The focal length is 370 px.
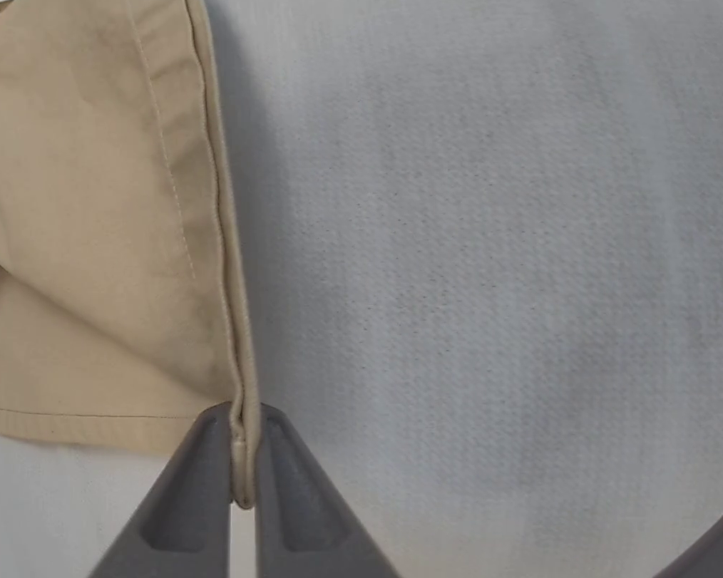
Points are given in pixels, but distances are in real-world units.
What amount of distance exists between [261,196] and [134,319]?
0.178 ft

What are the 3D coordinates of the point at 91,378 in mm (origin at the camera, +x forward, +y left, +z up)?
(118, 101, -40)

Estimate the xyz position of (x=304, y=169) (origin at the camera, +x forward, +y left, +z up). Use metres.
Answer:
(0.107, 0.016, 0.036)

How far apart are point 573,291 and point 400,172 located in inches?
2.10

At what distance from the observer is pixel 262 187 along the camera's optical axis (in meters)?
0.11

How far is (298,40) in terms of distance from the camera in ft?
0.35

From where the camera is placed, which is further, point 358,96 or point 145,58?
point 358,96

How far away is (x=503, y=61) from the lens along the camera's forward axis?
0.09 metres

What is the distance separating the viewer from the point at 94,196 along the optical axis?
0.294 ft

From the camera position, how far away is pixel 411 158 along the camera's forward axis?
0.10 meters

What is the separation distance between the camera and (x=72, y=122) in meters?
0.09

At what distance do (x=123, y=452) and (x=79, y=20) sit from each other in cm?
16.7

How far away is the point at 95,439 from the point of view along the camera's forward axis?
0.12 metres

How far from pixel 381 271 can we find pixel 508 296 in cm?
3.3

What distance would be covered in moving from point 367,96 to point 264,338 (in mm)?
79

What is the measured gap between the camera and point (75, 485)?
0.423 feet

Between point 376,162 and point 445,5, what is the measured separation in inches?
2.16

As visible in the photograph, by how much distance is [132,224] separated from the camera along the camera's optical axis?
88 millimetres

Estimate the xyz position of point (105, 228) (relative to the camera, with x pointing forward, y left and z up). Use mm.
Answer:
(89, 74, 16)
